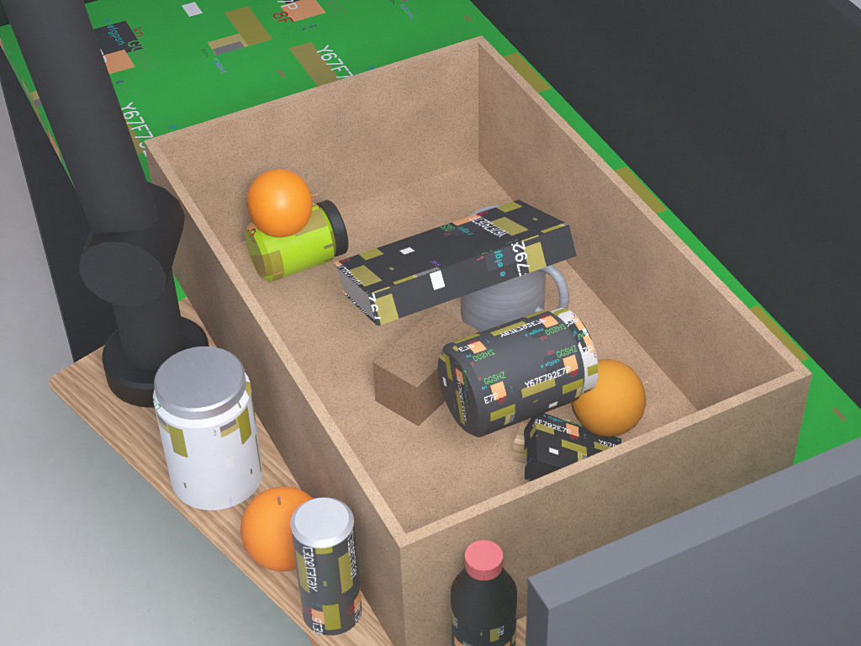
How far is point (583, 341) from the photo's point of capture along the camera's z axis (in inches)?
53.99

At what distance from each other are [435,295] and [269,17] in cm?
80.5

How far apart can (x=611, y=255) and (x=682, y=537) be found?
876mm

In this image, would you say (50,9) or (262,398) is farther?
(262,398)

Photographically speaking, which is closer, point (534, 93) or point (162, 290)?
point (162, 290)

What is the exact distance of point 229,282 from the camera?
1454 mm

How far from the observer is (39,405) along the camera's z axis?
249.6 centimetres

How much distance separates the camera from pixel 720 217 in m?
1.851

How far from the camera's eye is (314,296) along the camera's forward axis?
1.669 m

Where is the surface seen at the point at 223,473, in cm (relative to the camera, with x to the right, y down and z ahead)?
(-19.1, 13.9, 142.2)

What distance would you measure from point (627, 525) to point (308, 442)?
0.293 meters

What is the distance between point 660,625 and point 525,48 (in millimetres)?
1533

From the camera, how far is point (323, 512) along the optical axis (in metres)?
1.285

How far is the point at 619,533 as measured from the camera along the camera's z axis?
4.441ft

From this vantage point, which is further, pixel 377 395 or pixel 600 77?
pixel 600 77

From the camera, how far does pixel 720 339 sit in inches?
56.86

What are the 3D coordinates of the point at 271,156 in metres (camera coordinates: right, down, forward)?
(-0.174, -0.181, 1.680)
